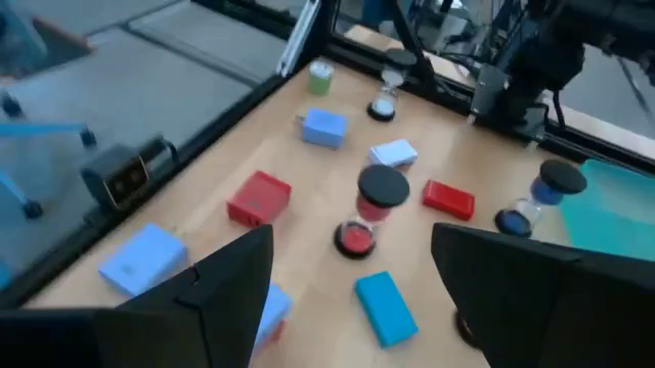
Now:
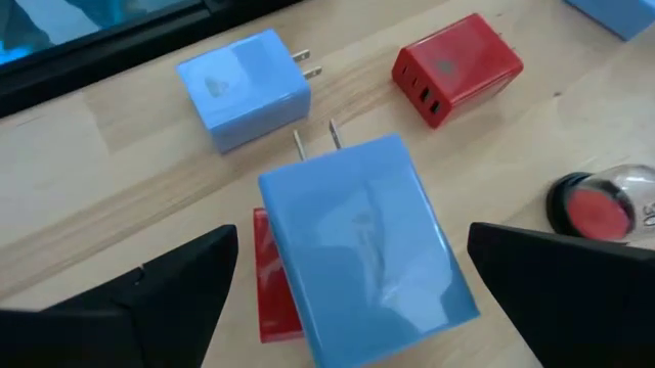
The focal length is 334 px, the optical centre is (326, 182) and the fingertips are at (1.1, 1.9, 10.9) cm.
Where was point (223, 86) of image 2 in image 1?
[129, 268]
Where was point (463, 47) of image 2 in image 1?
[258, 190]
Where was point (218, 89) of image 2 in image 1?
[127, 269]
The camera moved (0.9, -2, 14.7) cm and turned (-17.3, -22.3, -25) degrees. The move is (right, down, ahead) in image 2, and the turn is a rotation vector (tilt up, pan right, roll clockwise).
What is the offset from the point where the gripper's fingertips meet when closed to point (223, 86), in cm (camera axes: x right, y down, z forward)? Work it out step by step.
Match in image 1: (129, 268)
Lens distortion: small
Without the rotation = (129, 268) rotated by (17.3, 22.3, 25) degrees = (280, 110)
Shift in x = 280 - 223 = 57 px
Pixels from centre = 280 - 326 = -46 px
Depth = (focal length * move right - pixels from centre * move ahead) / shift = (334 * 0.9 - (-46) * 14.7) / 57 = (300.6 - (-676.2)) / 57 = 976.8 / 57 = 17.1 cm
Right of the camera = (x - centre x) * depth / focal length = (223 - 326) * 17.1 / 334 = -5.3 cm
Down from the camera = (y - centre y) * depth / focal length = (86 - 182) * 17.1 / 334 = -4.9 cm
From the fingertips = (right, down, depth) - fingertips = (-5.3, -4.9, 17.1) - (1.1, 1.9, 10.9) = (-6.4, -6.8, 6.2) cm
Would closing now pinch that exact spot? no
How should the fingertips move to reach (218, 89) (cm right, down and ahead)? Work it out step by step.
Match in image 1: (127, 269)
Lens distortion: small
Without the rotation = (127, 269) rotated by (17.3, 22.3, 25) degrees = (279, 110)
Shift in x = 279 - 218 = 61 px
Pixels from centre = 279 - 326 = -47 px
Depth = (focal length * move right - pixels from centre * move ahead) / shift = (334 * 0.9 - (-47) * 14.7) / 61 = (300.6 - (-690.9)) / 61 = 991.5 / 61 = 16.3 cm
Right of the camera = (x - centre x) * depth / focal length = (218 - 326) * 16.3 / 334 = -5.3 cm
Down from the camera = (y - centre y) * depth / focal length = (89 - 182) * 16.3 / 334 = -4.5 cm
From the fingertips = (right, down, depth) - fingertips = (-5.3, -4.5, 16.3) - (1.1, 1.9, 10.9) = (-6.4, -6.4, 5.4) cm
Would closing now pinch that exact spot? no
